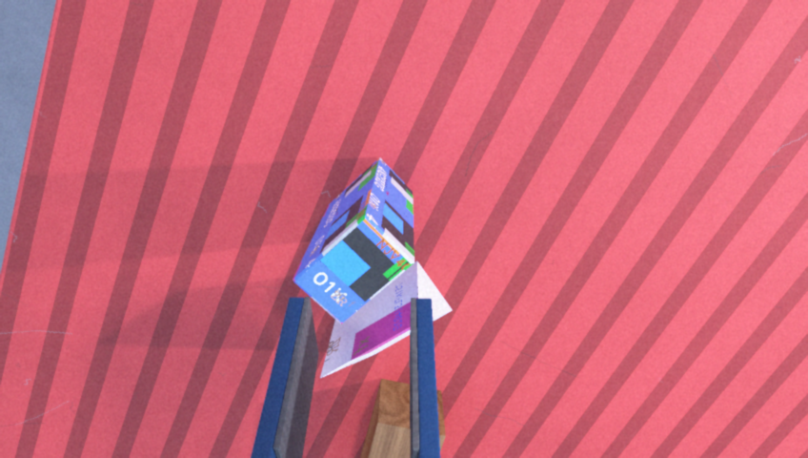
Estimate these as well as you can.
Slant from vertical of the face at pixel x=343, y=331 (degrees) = 0
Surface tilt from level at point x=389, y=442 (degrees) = 0
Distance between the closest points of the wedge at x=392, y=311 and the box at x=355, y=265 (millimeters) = 24
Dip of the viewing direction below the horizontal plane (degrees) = 70
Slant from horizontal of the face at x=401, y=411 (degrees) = 90
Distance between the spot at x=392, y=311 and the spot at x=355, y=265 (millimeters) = 59
